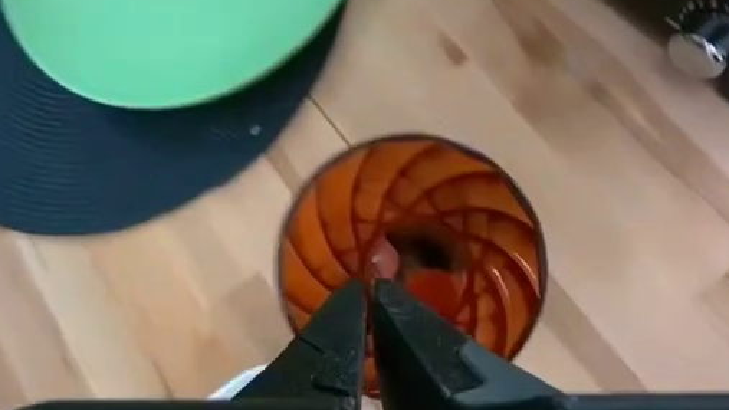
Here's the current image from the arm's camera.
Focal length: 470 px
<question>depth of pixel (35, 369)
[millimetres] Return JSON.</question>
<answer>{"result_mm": 292}</answer>
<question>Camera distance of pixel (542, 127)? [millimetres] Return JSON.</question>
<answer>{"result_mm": 270}</answer>
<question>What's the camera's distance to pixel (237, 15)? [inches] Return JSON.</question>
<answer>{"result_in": 12.0}</answer>
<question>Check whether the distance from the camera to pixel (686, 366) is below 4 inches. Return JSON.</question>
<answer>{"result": false}</answer>
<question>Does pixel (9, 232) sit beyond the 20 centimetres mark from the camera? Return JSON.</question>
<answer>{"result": true}</answer>
